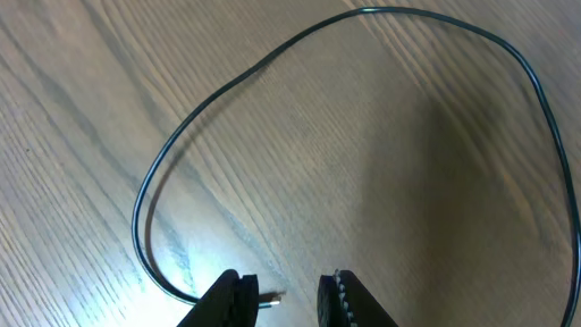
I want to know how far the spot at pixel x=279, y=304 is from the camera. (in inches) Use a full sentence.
The range from the camera to the spot at pixel x=279, y=304 is 11.1 inches.

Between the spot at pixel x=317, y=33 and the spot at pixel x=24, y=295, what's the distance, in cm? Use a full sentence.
The spot at pixel x=24, y=295 lies at a distance from the spot at pixel x=317, y=33 of about 31.6 centimetres.

